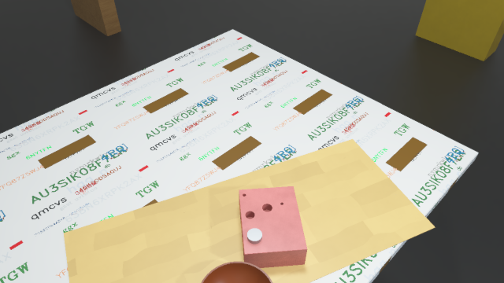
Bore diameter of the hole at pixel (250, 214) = 18 mm
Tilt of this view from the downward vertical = 47 deg
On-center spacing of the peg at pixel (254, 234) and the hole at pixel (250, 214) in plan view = 51 mm
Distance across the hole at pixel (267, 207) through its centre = 20 mm
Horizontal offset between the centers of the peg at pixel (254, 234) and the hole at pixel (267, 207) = 72 mm
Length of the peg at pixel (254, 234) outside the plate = 10 mm
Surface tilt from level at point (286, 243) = 0 deg
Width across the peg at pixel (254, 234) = 27 mm
